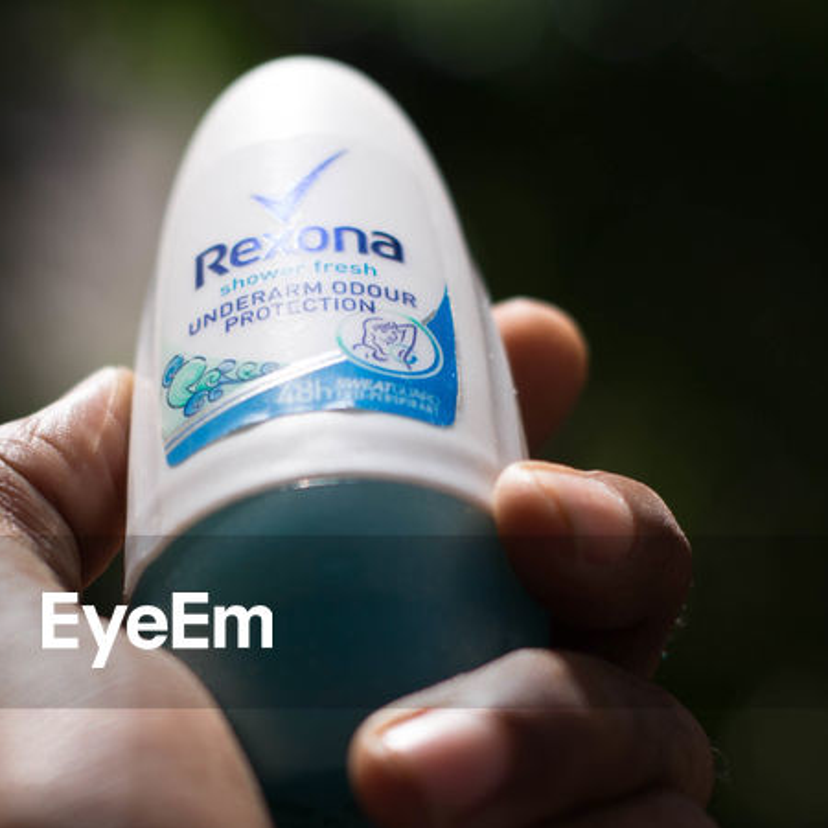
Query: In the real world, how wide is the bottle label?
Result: 37 mm
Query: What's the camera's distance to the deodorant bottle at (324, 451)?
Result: 191 mm
